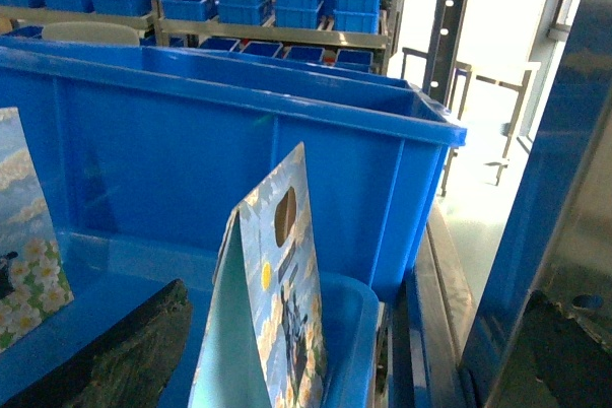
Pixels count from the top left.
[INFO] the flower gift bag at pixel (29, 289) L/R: Left.
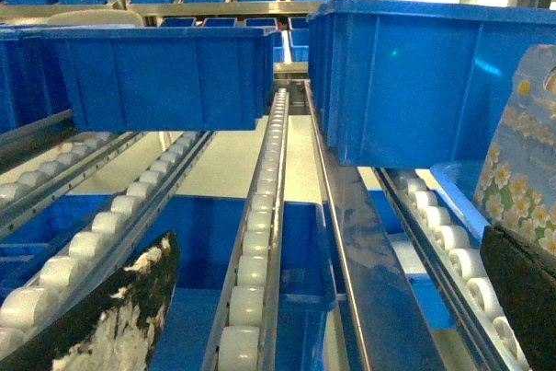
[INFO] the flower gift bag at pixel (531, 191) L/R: Right.
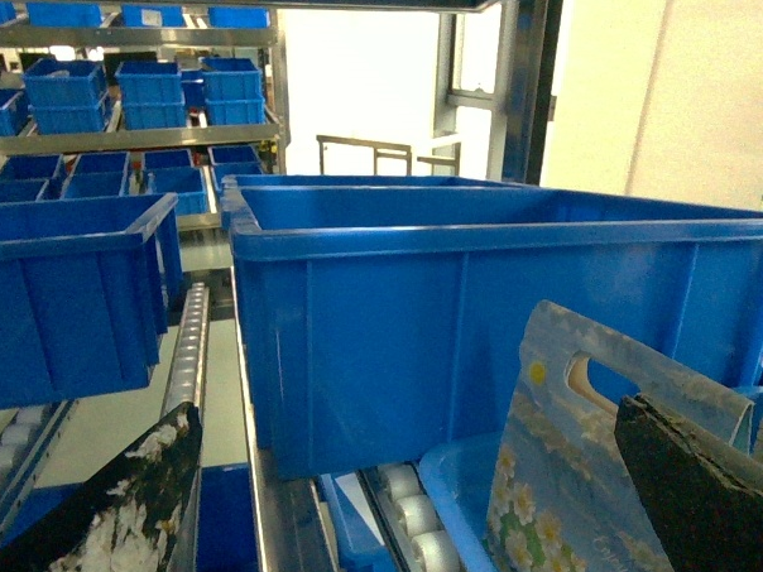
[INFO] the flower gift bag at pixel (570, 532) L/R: Right.
